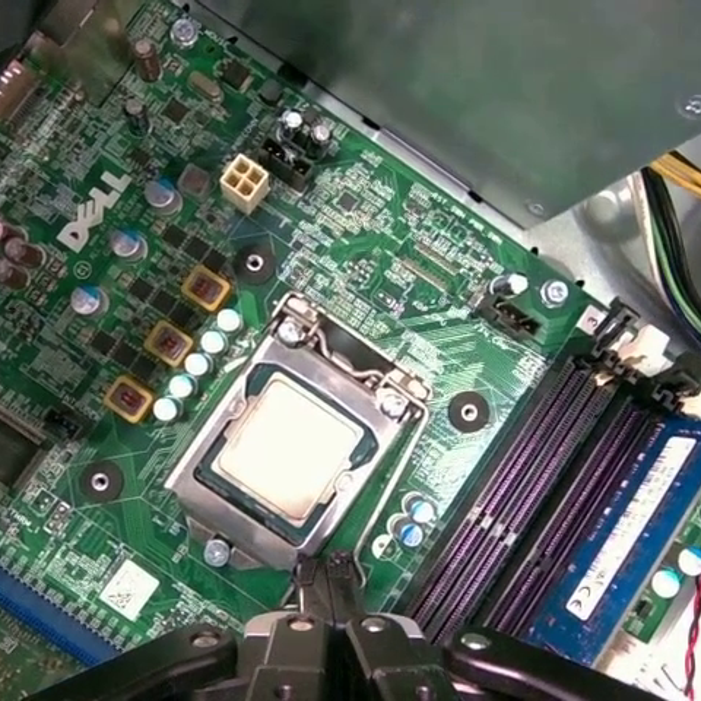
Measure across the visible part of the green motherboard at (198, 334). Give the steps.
Real size ≈ 15.9 cm
Endpoints: (28, 586), (343, 122)
Size in the image = √((343 − 28)² + (586 − 122)²) = 561 px
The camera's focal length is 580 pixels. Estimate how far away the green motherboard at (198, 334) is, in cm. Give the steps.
Depth = focal length × real size ÷ size in the image = 580 × 15.9 ÷ 561 = 16.4 cm
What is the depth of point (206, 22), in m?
0.177
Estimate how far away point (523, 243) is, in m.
0.180
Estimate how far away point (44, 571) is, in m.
0.158
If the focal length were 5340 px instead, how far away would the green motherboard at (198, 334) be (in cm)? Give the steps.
Depth = focal length × real size ÷ size in the image = 5340 × 15.9 ÷ 561 = 151.3 cm
